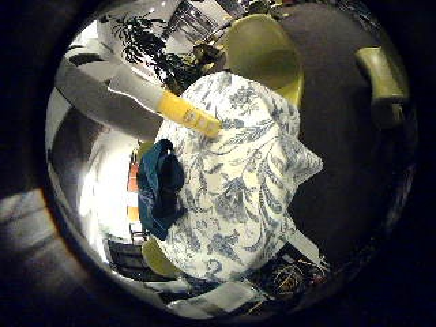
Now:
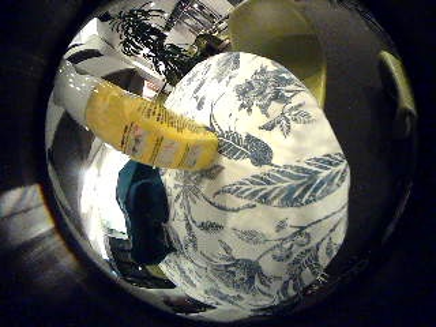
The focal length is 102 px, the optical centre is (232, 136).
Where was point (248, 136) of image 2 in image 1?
[235, 119]
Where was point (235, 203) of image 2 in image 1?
[228, 148]
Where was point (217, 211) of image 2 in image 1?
[219, 157]
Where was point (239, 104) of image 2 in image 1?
[230, 105]
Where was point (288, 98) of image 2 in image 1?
[251, 101]
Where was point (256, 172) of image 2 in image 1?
[238, 132]
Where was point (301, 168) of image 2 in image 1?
[254, 126]
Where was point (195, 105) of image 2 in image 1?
[204, 107]
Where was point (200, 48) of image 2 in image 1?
[198, 56]
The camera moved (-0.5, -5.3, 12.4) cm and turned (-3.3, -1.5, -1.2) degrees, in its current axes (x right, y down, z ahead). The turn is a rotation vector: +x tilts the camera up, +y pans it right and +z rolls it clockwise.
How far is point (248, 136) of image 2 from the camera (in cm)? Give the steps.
Same point in image 1: (235, 119)
Lens distortion: small
With the camera's turn undone = (235, 119) rotated by (3.3, 1.5, 1.2) degrees = (238, 113)
Disparity in y = 113 - 136 = -23 px
Pixels from centre = 113 - 136 = -23 px
Depth = (focal length · move down - pixels from centre · move ahead) / disparity = (102 · (-5.3) - (-23) · 12.4) / (-23) = (-540.6 - (-285.2)) / (-23) = -255.4 / (-23) = 11.1 cm
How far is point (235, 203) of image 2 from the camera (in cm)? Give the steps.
Same point in image 1: (228, 148)
Lens distortion: too large to triangulate
Depth ≈ 8.9 cm
